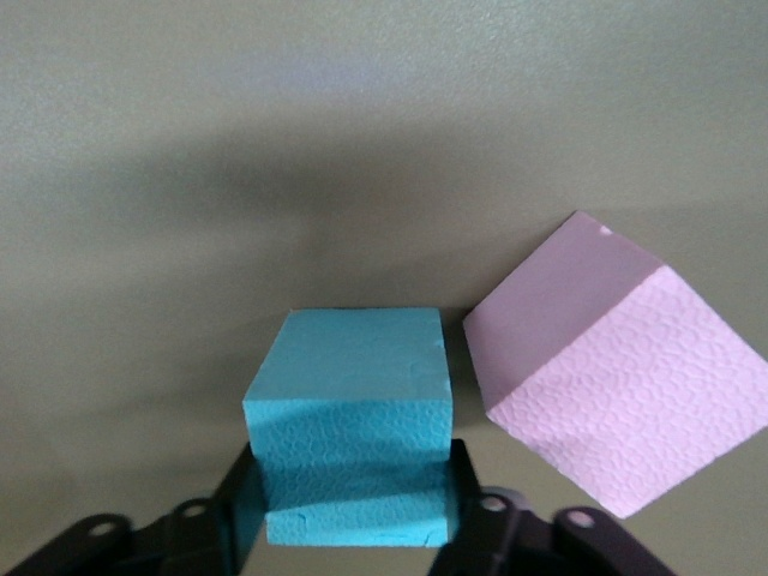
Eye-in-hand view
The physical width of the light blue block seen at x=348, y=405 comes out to 5.6 cm.
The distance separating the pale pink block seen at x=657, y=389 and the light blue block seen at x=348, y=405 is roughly 8.0 cm.
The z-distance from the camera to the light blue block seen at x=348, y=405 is 12.6 cm.
